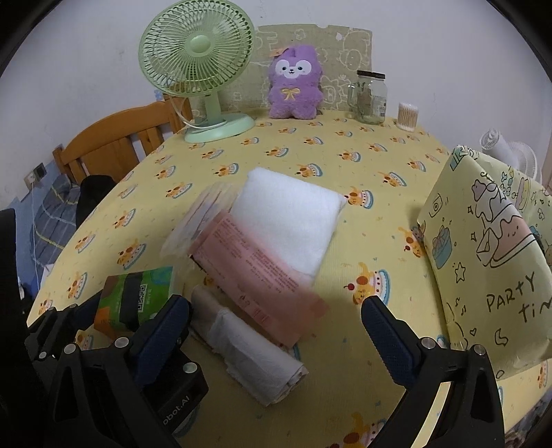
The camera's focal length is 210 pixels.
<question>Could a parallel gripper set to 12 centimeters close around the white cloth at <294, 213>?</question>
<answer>yes</answer>
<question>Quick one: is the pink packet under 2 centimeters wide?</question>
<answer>no</answer>
